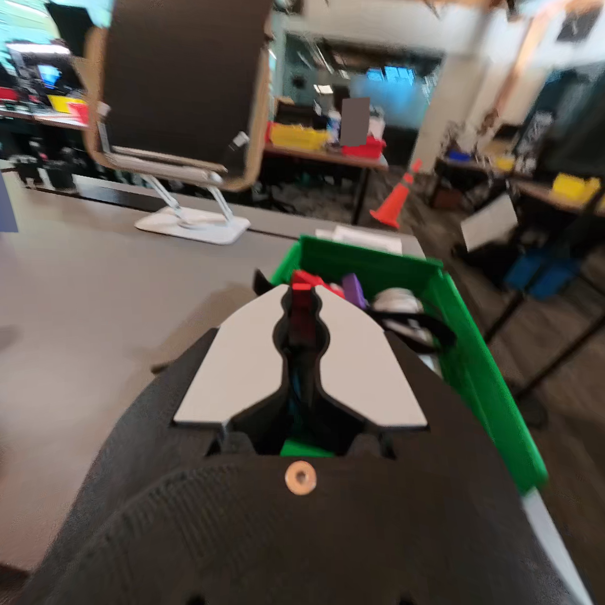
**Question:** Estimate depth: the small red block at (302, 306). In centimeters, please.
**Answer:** 24.2 centimeters.

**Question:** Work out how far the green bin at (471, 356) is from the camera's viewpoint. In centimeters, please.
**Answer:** 23.4 centimeters.

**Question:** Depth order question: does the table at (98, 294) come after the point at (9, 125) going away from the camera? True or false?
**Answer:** False.

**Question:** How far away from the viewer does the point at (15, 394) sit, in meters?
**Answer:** 0.246 meters.

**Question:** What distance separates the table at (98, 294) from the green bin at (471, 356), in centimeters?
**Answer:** 48.3 centimeters.

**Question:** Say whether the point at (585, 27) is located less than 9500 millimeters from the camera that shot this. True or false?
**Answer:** True.

